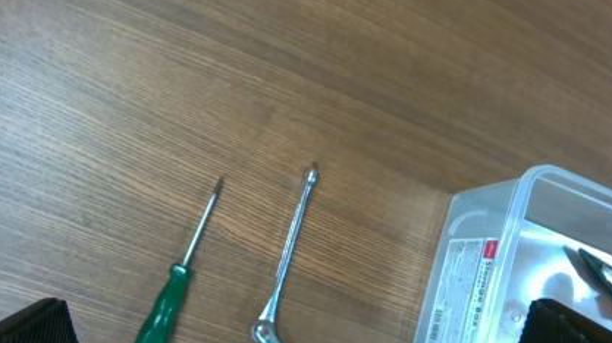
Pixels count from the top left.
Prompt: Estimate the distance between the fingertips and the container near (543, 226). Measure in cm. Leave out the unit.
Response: 36.8

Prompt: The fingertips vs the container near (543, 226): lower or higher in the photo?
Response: lower

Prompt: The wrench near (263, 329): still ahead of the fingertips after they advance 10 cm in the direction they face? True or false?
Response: true

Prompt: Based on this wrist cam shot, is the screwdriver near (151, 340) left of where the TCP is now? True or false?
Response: true

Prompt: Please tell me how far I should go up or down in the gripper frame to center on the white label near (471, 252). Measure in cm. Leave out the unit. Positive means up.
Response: -12.7

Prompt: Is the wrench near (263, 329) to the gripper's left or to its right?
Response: left

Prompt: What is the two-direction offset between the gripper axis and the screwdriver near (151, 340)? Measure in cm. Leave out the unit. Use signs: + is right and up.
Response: [-9.6, -17.0]

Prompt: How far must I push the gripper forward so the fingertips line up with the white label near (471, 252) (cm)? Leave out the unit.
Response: 18.6

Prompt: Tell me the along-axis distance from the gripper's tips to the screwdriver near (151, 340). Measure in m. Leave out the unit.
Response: 0.150

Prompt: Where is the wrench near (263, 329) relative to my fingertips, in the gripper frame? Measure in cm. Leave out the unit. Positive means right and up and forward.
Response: [-2.6, -18.0, 17.0]

